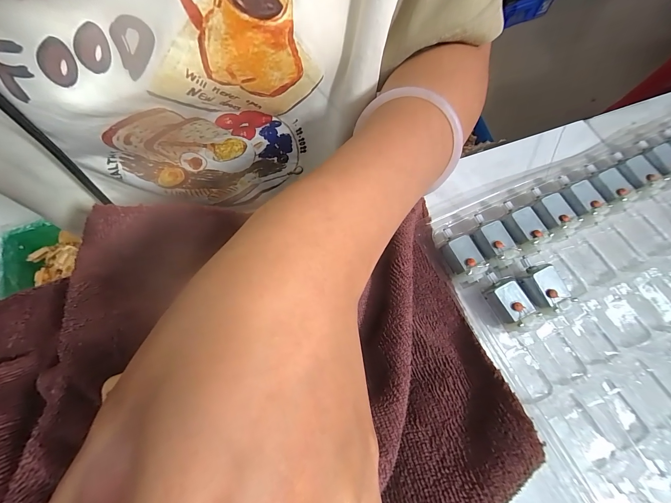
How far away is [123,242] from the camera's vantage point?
158mm

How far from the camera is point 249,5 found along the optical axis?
13.8 centimetres

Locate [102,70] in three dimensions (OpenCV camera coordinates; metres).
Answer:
(-0.116, -0.090, 0.142)

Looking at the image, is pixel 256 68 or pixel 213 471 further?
pixel 256 68

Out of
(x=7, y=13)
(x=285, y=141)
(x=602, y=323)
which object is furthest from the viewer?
(x=285, y=141)

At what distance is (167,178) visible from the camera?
0.759 feet

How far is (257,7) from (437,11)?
0.10m

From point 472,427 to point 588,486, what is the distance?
2.63 inches

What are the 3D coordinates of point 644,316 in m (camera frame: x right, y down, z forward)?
(0.179, 0.037, 0.166)

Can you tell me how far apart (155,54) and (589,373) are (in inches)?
11.01

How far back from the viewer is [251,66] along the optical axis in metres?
0.16

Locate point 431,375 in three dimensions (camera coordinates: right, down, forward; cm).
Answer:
(4.9, 6.4, 14.7)

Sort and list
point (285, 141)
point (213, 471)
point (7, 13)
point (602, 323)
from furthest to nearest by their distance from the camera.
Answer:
1. point (285, 141)
2. point (602, 323)
3. point (7, 13)
4. point (213, 471)

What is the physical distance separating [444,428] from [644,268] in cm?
15.9

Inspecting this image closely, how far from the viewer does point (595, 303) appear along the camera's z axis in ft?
0.53

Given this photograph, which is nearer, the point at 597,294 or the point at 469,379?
the point at 469,379

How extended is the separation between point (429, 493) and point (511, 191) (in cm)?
18.0

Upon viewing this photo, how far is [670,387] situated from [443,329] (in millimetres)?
122

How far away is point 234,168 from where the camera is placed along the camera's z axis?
0.828 ft

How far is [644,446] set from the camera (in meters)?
0.14

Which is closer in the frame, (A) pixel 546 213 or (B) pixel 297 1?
(B) pixel 297 1

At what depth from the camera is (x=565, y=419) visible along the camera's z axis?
14.7 centimetres

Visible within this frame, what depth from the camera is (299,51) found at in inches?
6.60
